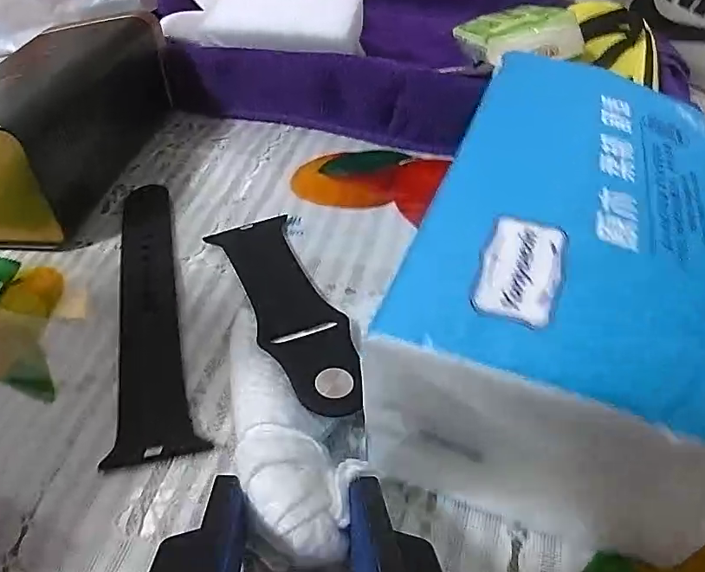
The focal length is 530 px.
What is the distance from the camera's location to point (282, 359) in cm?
15.1

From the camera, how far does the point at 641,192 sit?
0.119m

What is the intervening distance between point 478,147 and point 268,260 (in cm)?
8.6

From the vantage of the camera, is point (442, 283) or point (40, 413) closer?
point (442, 283)

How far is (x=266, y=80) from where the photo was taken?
0.801 ft

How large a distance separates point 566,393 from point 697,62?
37.6 centimetres

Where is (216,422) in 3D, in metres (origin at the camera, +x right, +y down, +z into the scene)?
(-0.038, 0.038, 0.142)

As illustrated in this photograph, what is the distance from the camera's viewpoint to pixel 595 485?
0.096 meters

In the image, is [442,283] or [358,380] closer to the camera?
[442,283]

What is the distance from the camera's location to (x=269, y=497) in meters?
0.108

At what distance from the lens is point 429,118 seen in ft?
0.745

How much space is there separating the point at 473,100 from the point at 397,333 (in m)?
0.156

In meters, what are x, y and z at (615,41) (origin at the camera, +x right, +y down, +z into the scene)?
(0.148, -0.140, 0.250)

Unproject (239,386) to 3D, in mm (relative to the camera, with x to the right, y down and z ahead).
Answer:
(-31, 28, 144)

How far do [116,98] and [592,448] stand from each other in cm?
22.8

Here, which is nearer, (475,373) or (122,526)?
(475,373)

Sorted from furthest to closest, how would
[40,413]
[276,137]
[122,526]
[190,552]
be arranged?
[276,137] → [40,413] → [122,526] → [190,552]

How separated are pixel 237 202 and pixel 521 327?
150 mm

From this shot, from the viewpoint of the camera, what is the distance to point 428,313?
9.6 cm

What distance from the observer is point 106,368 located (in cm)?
15.6

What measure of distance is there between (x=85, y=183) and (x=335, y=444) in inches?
6.07

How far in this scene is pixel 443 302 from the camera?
98mm

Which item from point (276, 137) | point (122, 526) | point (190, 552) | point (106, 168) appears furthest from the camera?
point (276, 137)
